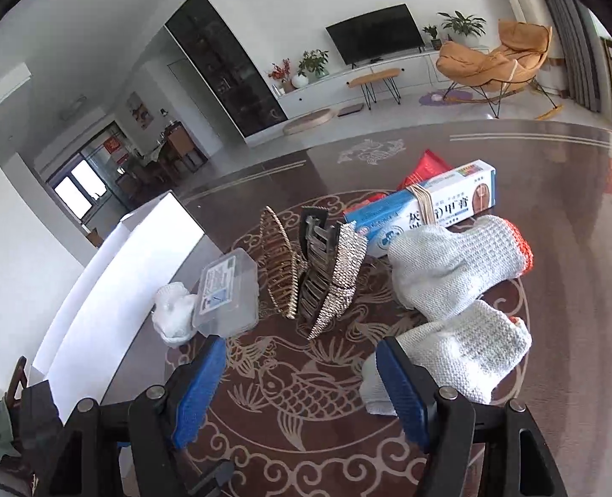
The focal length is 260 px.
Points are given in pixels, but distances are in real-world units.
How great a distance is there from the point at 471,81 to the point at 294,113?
2.143 m

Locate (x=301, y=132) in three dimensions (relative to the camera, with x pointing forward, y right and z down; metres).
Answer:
(2.542, -0.037, -1.209)

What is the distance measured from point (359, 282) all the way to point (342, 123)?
232.6cm

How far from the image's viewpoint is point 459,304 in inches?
4.92

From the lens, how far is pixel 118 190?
423.6cm

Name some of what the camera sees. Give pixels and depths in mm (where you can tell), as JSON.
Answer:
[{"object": "clear box", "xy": [226, 295]}, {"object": "toothpaste box", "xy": [426, 206], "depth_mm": 174}, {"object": "red packet", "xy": [426, 168], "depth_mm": 216}, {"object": "white container", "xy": [124, 278], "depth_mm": 311}]

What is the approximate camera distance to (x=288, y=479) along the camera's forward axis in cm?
11.2

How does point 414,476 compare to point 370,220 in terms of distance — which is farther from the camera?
point 370,220

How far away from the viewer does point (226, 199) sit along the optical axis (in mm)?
494

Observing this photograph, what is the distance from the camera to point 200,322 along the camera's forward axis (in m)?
0.206

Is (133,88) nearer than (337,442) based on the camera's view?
No

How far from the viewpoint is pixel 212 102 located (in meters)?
3.839

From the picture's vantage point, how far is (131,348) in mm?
297

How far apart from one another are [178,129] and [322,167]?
4.280m

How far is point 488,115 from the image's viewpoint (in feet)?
3.994

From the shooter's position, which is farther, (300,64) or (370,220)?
(300,64)

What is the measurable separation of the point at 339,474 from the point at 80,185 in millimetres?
5881

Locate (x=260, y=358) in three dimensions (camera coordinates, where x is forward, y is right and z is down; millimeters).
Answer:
(192, -36, 87)
